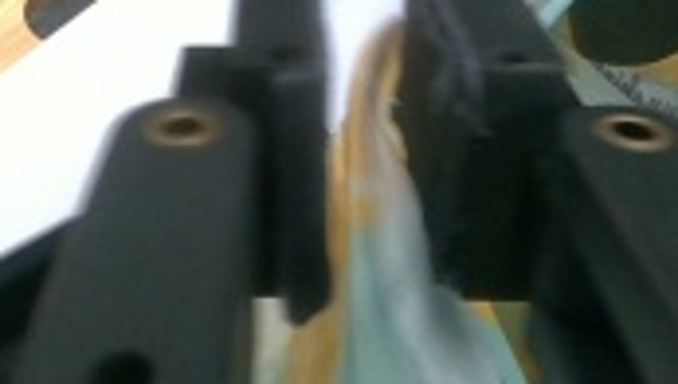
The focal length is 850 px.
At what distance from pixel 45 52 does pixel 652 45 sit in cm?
31.2

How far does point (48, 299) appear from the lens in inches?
2.40

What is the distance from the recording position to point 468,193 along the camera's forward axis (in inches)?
3.49

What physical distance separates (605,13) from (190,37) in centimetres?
30.3

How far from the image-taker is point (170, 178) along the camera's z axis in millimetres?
73

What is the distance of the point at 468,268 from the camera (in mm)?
93

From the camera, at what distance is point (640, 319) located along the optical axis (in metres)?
0.065

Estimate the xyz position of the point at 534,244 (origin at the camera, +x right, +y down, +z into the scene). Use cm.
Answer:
(2.0, 0.5, 8.9)

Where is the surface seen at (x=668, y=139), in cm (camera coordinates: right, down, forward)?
(3.0, -0.5, 7.9)

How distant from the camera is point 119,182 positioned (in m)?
0.072

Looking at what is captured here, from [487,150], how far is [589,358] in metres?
0.021

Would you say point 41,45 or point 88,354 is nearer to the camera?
point 88,354

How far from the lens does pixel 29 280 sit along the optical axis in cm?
7.3

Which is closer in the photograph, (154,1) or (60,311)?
(60,311)

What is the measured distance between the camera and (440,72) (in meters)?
0.093

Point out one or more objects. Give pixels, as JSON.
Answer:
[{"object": "cloth", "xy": [393, 382]}]

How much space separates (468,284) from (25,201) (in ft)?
0.944

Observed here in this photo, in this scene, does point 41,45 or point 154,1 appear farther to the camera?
point 154,1
